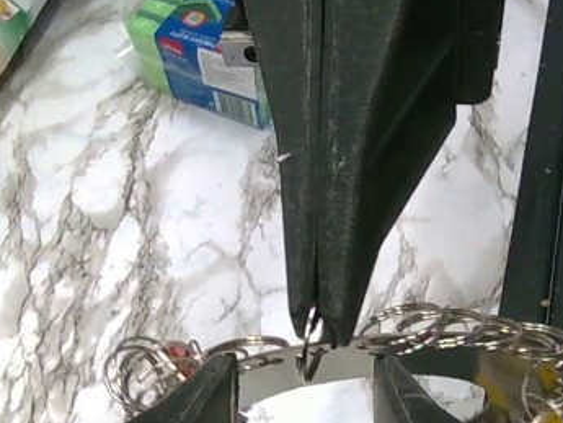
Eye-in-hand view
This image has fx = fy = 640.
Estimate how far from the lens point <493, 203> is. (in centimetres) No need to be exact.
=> 50 cm
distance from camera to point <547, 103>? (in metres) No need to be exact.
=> 0.56 m
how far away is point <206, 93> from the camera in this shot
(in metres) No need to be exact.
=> 0.56 m
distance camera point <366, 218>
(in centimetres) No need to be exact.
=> 14 cm
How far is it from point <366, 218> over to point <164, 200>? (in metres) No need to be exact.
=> 0.41 m
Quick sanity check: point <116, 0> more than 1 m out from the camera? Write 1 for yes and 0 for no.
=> 0
